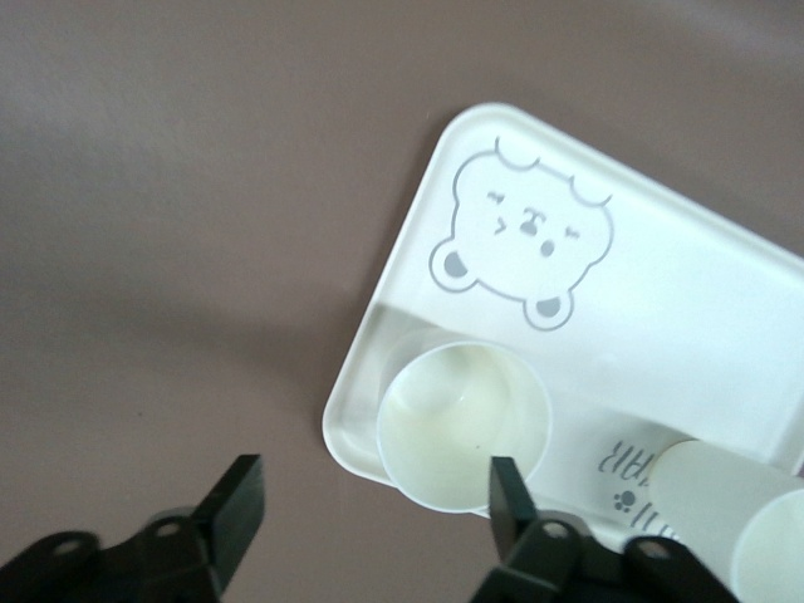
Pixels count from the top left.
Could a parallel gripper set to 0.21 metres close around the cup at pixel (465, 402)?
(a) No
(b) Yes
(b)

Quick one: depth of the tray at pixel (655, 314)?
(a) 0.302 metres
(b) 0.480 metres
(a)

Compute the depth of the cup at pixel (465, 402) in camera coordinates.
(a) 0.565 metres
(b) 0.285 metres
(b)

